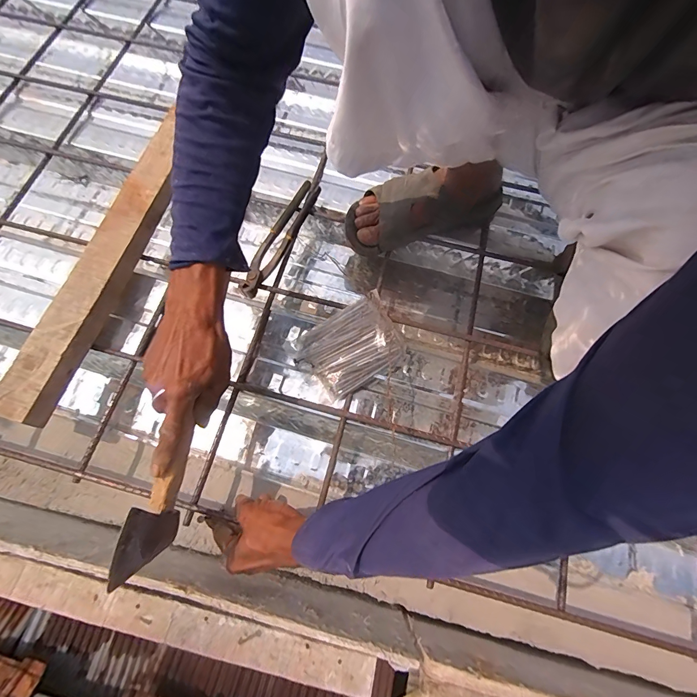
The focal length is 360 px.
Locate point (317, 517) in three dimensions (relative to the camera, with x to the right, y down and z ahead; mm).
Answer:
(-28, 155, 330)

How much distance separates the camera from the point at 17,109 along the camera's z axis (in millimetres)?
664

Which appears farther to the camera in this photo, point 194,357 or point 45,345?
point 45,345

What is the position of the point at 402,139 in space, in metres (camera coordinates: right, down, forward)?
(0.044, -0.169, 0.291)

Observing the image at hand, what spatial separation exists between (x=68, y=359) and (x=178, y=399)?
238mm

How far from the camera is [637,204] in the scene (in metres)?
0.186

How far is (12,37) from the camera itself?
0.797 metres

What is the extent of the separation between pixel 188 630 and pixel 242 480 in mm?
174

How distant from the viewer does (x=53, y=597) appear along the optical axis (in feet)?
1.155

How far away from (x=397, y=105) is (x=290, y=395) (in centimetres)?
35.2

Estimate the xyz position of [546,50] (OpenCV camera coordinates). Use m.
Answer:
(0.104, -0.157, 0.190)

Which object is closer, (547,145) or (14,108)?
(547,145)

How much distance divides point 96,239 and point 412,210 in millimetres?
449

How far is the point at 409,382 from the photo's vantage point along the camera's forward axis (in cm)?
50.9

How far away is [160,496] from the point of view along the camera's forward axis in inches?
13.68

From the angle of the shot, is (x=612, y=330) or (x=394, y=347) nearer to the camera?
(x=612, y=330)

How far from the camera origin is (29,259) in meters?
0.554

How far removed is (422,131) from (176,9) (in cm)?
86.9

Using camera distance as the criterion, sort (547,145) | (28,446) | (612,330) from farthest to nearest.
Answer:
(28,446) > (547,145) > (612,330)

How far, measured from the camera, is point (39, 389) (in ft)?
1.425

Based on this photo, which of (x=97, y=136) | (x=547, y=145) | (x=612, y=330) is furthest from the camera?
(x=97, y=136)

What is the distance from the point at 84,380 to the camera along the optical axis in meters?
0.585

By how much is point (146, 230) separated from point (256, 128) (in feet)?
0.947
